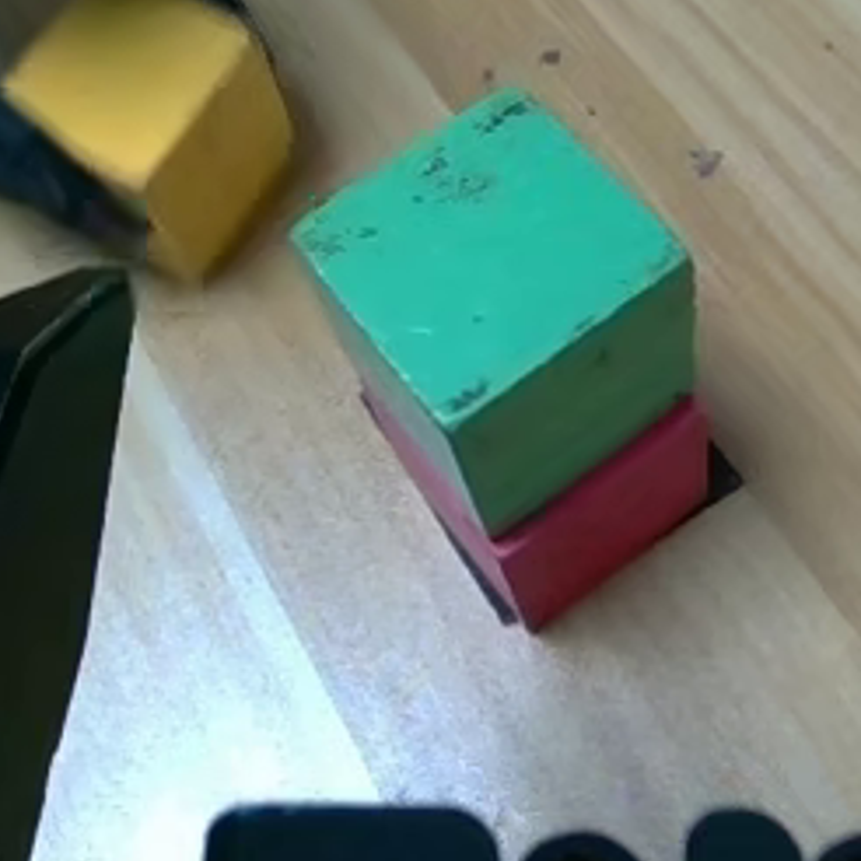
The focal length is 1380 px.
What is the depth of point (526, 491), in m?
0.20
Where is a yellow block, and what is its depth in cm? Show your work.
Pixel: (141, 78)
Edges: (73, 2), (257, 209)
Apparent size = sqrt((257 - 73)**2 + (209 - 2)**2) = 277 px
Actual size ~ 5.6 cm
Depth = focal length * actual size / apparent size = 1380 * 5.6 / 277 = 27.9 cm
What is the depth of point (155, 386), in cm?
27.9
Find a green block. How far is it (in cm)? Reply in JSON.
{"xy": [509, 299], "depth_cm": 18.1}
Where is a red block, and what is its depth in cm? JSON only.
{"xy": [561, 551], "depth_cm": 21.8}
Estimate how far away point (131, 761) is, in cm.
23.8
